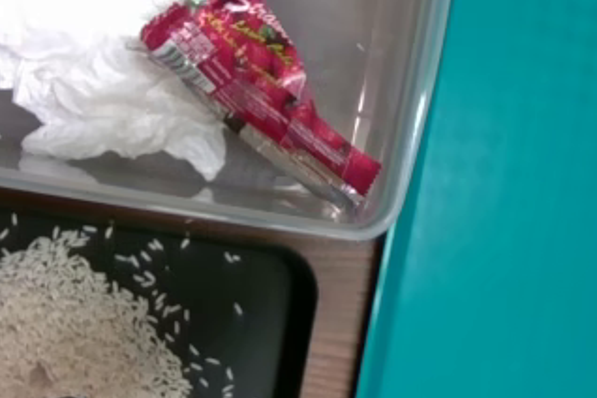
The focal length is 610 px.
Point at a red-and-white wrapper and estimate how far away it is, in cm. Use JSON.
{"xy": [218, 38], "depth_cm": 29.3}
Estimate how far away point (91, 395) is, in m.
0.326
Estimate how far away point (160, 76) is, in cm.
30.7
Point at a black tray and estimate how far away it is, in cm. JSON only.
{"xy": [222, 275], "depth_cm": 33.7}
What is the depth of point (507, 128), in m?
0.369
